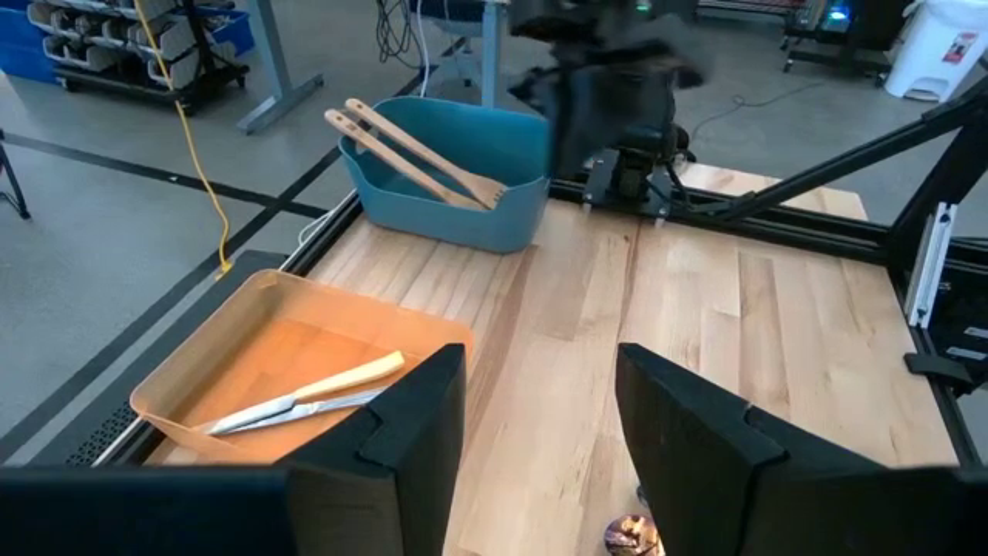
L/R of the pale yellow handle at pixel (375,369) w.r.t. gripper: Left
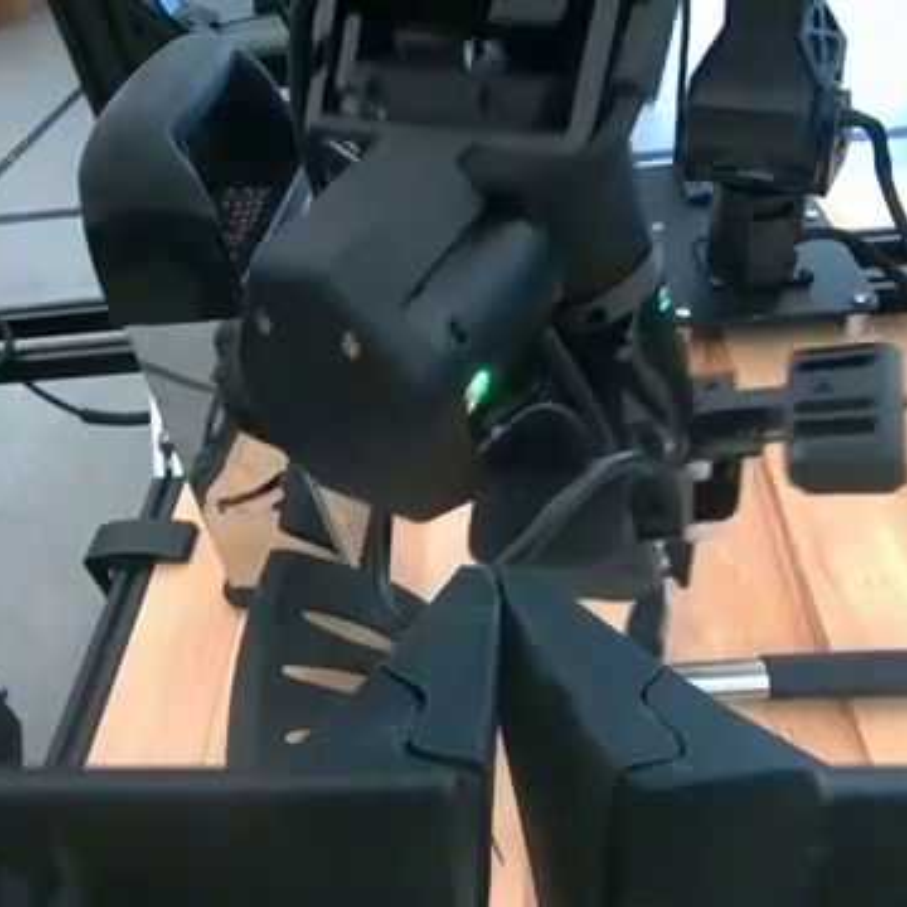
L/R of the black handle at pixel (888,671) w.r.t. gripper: Right
